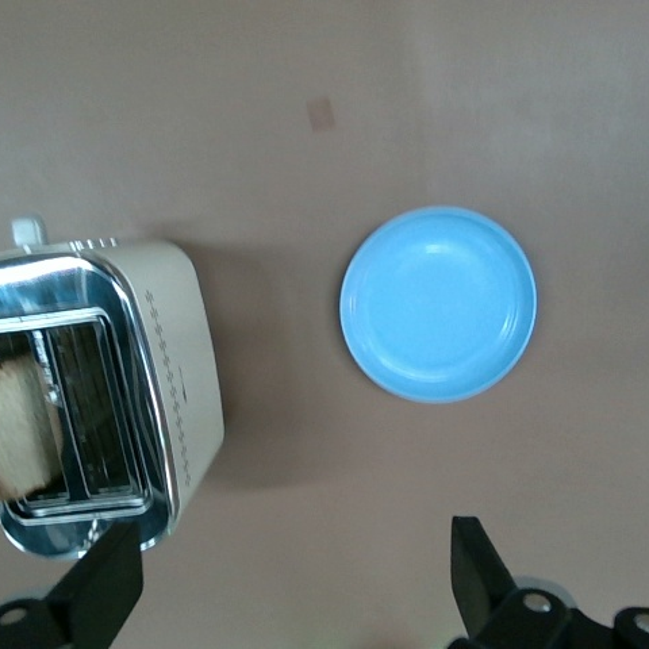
Q1. alignment move for the toaster? A rough figure will do.
A1. 154 mm left, then 57 mm up

Q2. Can you tell me how I should move the hand, sideways, vertically and forward or back, to get to the blue plate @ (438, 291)? A rough figure will do.
A2. 119 mm right, then 69 mm up, then 388 mm forward

Q3. how far are the fingertips from the protruding bread slice @ (6, 431)? A rough figure will do.
A3. Approximately 312 mm

Q4. if the hand moves 100 mm straight ahead, does it still fall short of the toaster
A4. Yes

